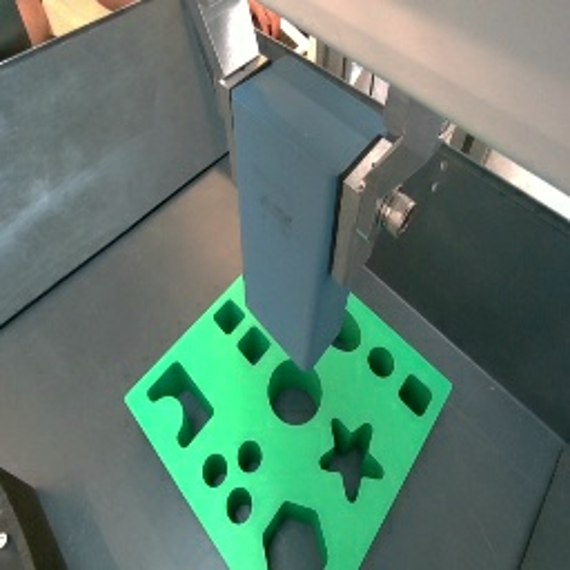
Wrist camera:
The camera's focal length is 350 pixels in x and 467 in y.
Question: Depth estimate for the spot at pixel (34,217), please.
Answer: 44.8 centimetres, roughly.

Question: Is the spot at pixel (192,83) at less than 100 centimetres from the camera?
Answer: yes

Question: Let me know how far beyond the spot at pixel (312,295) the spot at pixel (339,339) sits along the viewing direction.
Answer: My estimate is 26.9 centimetres.

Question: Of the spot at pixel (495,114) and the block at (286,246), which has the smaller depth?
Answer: The spot at pixel (495,114) is nearer the lens.

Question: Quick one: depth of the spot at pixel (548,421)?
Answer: It's roughly 36.4 centimetres from the lens.

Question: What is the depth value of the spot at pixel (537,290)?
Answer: I'd estimate 33.1 centimetres.

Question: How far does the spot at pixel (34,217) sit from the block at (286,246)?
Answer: That's roughly 44.5 centimetres.

